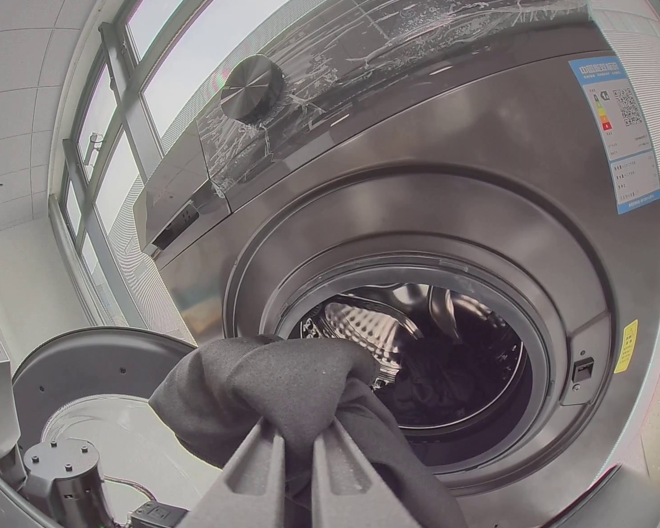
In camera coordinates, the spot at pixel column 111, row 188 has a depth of 1.39 meters.
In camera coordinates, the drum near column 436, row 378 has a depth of 0.37 meters.
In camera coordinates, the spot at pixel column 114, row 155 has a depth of 1.27 meters.
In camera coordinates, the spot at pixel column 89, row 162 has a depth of 1.39 meters.
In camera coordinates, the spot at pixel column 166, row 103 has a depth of 1.00 meters.
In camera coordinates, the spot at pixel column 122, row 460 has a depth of 0.14 meters.
